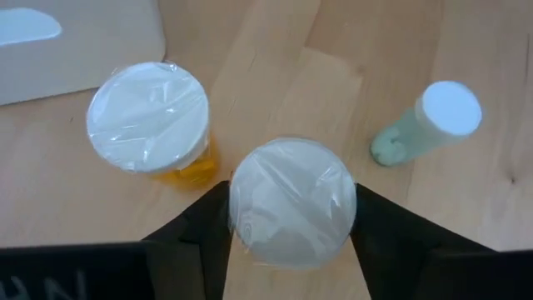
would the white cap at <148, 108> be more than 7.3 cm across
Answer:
No.
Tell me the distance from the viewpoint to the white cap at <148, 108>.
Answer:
The camera is 10.2 cm from the white cap at <148, 108>.
